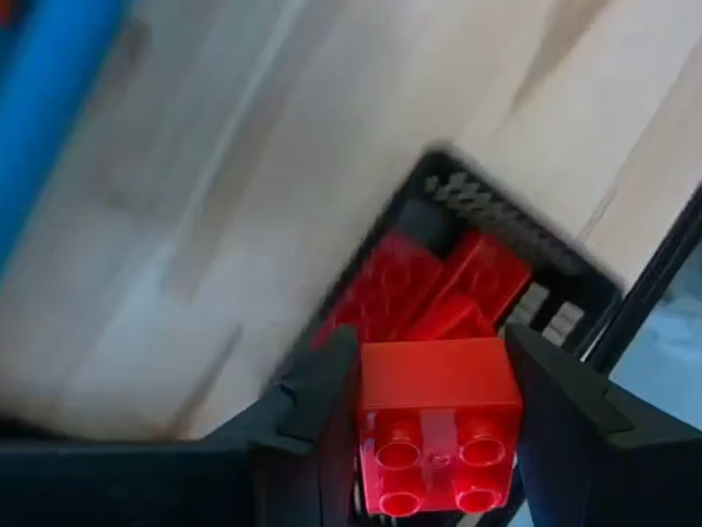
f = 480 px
Query: What's the spatial distance between the red brick at (438, 417) and the surface at (672, 95) (meters)? Answer in a sentence.
Result: A string stretched from the red brick at (438, 417) to the surface at (672, 95) would measure 0.236 meters.
Query: depth of the red brick at (438, 417)
(Unit: meters) Answer in a sentence.
Result: The z-distance from the camera to the red brick at (438, 417) is 0.086 meters.
Query: Tell me how far it is between the surface at (683, 109) and the surface at (297, 338). (Unit: meters) Answer in a sentence.
Result: In the real scene, the surface at (683, 109) and the surface at (297, 338) are separated by 0.231 meters, point to point.
Query: Straight-line distance, the surface at (367, 185) to the surface at (572, 38) (meters)? Answer in a sentence.
Result: The real-world distance between the surface at (367, 185) and the surface at (572, 38) is approximately 0.119 meters.
Query: How far from the camera would you say the surface at (672, 95) is (meters)? Answer in a sentence.
Result: Seen from the camera, the surface at (672, 95) lies at a depth of 0.229 meters.
Query: How far off is the surface at (367, 185) from whoever took this picture (meters)? Answer in a sentence.
Result: The distance from the camera to the surface at (367, 185) is 0.218 meters.
Query: Does the surface at (297, 338) lie beyond 0.5 meters of the camera?
Result: No
